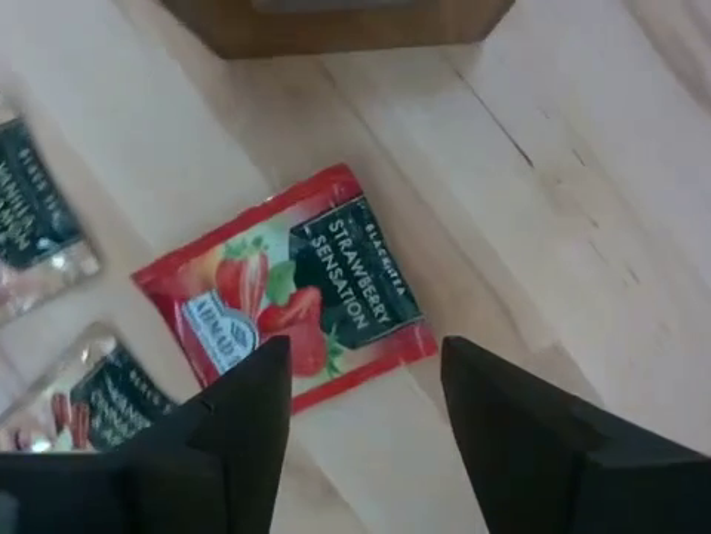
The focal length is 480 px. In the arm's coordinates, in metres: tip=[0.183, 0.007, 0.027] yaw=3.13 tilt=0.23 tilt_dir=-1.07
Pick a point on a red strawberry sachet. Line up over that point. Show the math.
Red strawberry sachet: pixel (285, 307)
Going straight down, the gripper lands at: (371, 309)
Gap right in the picture ≈ -0.026 m
Gap up in the picture ≈ 0.000 m
Picture right, in the arm's axes = (cos(yaw), sin(yaw)) = (cos(3.13), sin(3.13)) = (-1.000, 0.012)
Picture up, in the arm's axes = (-sin(yaw), cos(yaw)) = (-0.012, -1.000)
Move = gap right × picture right + gap up × picture up = -0.026 × (-1.000, 0.012) + 0.000 × (-0.012, -1.000) = (0.026, 0.000) m
Goal = tip + move = (0.183, 0.007) + (0.026, 0.000) = (0.209, 0.007) m
Length of the move = √(0.026² + 0.000²) = 0.026 m
Lined up before moving (within 0.02 m)? 0.026 ≥ 0.02, so no
